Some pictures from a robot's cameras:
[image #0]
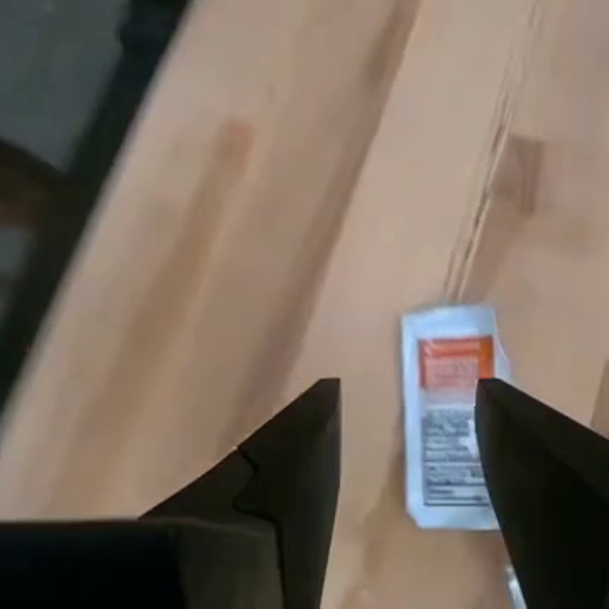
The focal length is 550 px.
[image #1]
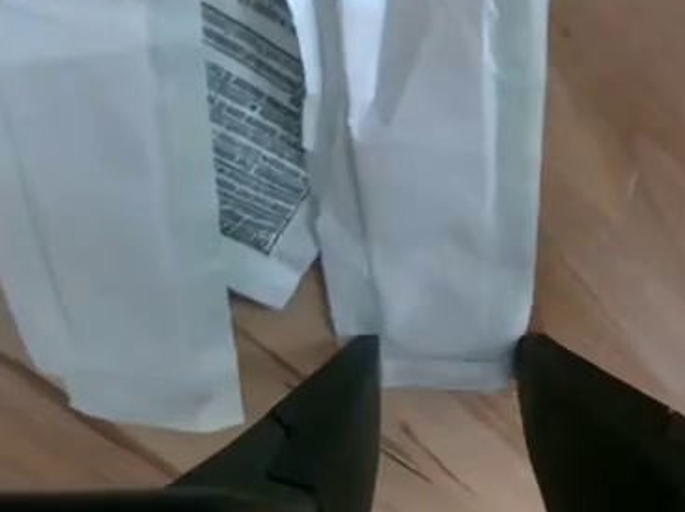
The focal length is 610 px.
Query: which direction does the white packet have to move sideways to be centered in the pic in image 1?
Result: Right
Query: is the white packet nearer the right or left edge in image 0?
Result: Right
